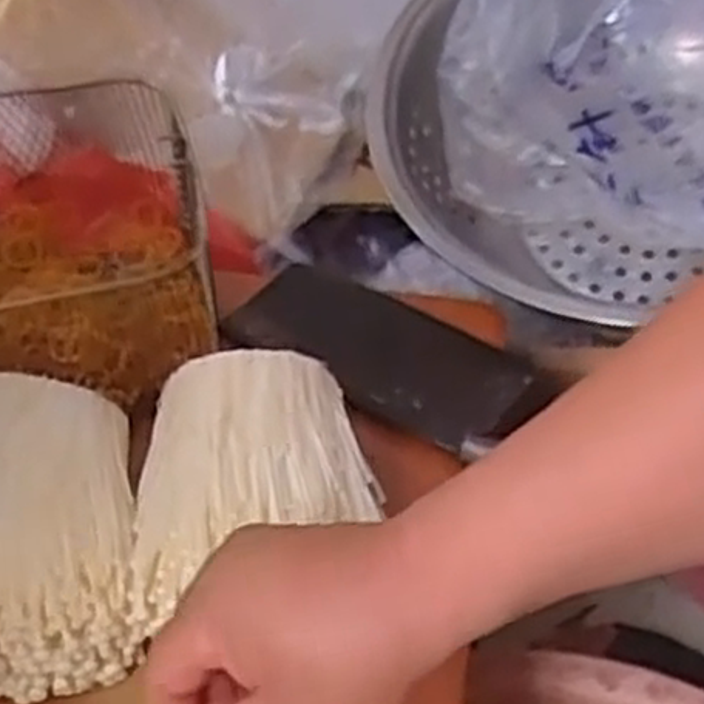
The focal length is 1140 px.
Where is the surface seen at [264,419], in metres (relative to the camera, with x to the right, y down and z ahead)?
(-0.039, 0.029, 0.506)

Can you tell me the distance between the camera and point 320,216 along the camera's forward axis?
0.880m

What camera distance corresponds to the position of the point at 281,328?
2.141ft

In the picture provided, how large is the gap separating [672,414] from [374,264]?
560 mm

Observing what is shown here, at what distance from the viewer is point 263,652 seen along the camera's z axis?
0.387 meters

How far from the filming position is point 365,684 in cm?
38.2

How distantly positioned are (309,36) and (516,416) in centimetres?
40.6

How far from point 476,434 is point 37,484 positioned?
0.219 meters

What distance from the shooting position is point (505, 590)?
0.376 m

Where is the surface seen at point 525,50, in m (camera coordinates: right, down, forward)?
(0.111, -0.194, 0.729)

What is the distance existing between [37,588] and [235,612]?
138 millimetres

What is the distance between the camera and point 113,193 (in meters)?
0.721

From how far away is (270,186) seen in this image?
33.10 inches

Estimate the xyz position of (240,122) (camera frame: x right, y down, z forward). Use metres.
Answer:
(-0.084, -0.171, 0.844)

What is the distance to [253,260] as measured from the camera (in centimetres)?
78.8

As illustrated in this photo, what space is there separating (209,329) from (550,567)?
31.3 cm

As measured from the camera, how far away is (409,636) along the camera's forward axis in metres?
0.381

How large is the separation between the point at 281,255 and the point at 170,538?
34.4 centimetres
